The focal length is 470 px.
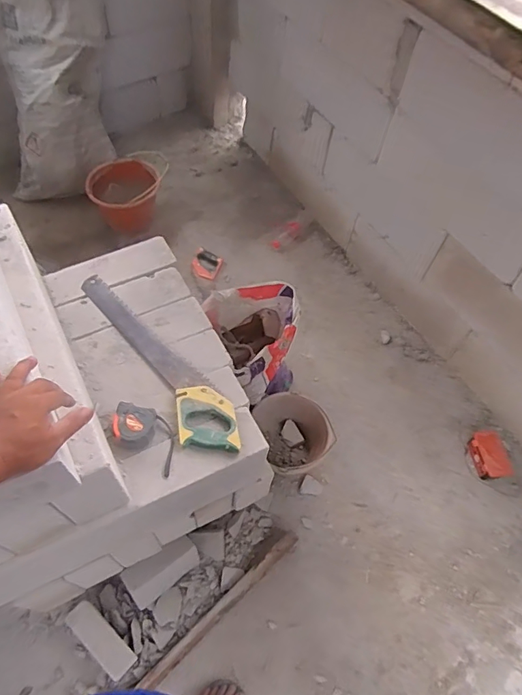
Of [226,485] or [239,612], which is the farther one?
[239,612]

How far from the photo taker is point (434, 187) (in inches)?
58.87

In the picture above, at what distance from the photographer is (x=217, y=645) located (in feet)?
3.777

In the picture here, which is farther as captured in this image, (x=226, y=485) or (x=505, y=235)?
(x=505, y=235)

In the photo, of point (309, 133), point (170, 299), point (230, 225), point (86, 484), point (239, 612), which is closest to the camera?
point (86, 484)

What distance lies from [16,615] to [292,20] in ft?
6.699

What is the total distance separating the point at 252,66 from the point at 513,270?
139.0cm

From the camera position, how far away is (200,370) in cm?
95.1

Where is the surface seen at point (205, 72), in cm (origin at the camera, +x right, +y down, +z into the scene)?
(-26.4, -124.7, 222.5)

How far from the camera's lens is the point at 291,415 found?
150.4 cm

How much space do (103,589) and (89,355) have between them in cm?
68.8

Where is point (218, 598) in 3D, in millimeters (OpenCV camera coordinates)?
(-117, 686, 1208)

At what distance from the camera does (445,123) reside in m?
1.380

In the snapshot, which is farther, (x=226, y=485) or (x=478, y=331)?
(x=478, y=331)

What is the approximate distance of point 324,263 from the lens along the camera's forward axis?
1.949 m

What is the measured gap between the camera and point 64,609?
1161 millimetres

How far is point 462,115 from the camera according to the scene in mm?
1328

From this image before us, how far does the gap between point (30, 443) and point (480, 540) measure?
136.7 cm

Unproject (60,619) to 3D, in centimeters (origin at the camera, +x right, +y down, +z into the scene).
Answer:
(-53.6, 73.1, 115.2)

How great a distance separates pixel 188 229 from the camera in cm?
206.0

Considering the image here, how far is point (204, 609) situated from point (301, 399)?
67.5cm

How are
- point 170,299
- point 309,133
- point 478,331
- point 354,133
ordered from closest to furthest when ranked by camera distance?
1. point 170,299
2. point 478,331
3. point 354,133
4. point 309,133

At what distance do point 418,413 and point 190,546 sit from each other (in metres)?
0.877
